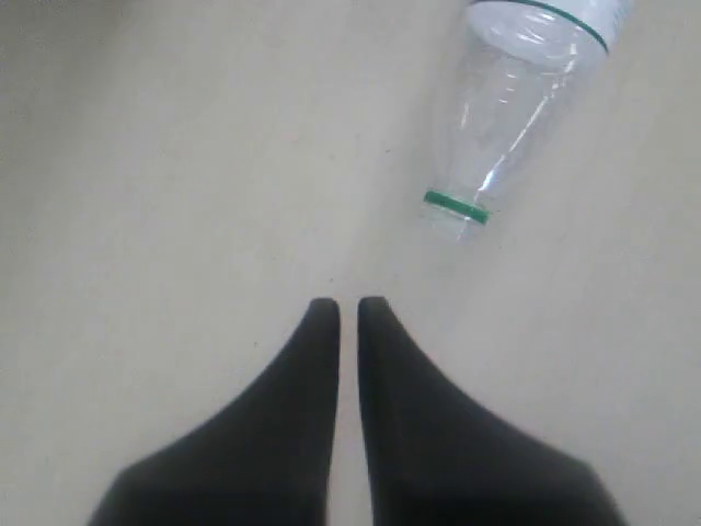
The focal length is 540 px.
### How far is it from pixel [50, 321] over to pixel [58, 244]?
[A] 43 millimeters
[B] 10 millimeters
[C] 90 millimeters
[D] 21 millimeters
[A]

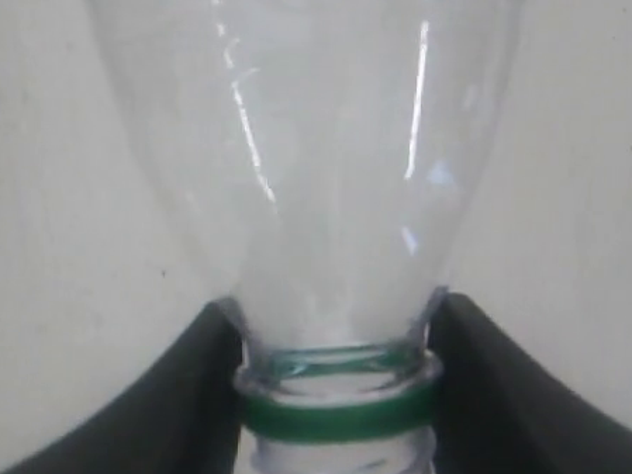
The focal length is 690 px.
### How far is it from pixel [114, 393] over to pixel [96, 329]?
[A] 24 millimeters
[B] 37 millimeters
[A]

